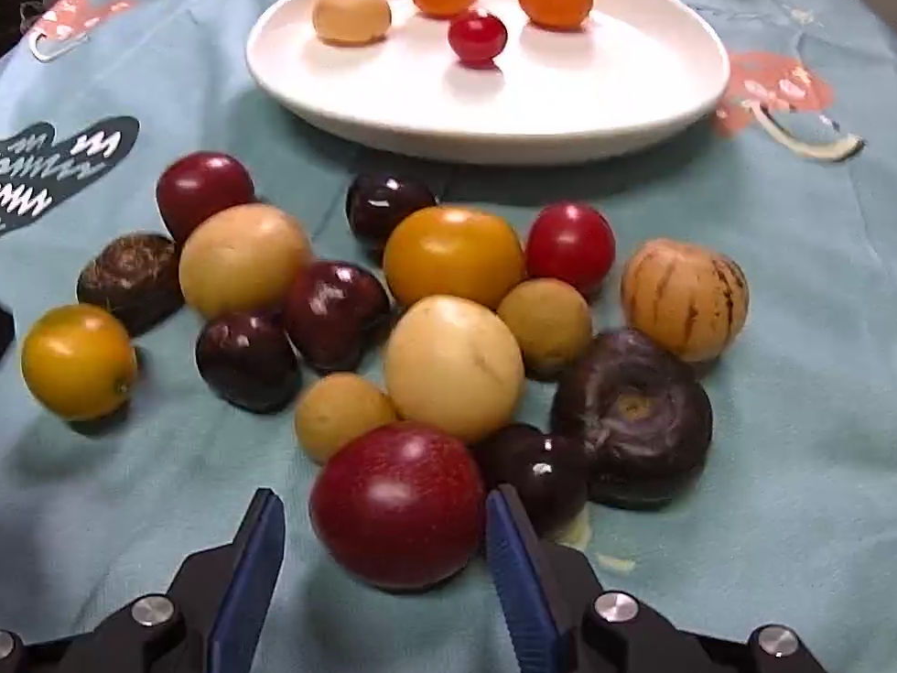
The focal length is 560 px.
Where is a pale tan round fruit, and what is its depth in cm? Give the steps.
Pixel: (451, 363)
Opposite edges: (389, 341), (520, 392)
Apparent size = sqrt((520 - 389)**2 + (392 - 341)**2) = 141 px
Actual size ~ 3.6 cm
Depth = focal length * actual size / apparent size = 560 * 3.6 / 141 = 14.3 cm
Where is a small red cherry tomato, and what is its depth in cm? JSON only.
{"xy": [477, 37], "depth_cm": 24.8}
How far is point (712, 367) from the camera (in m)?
0.159
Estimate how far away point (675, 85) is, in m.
0.235
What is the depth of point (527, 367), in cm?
16.1
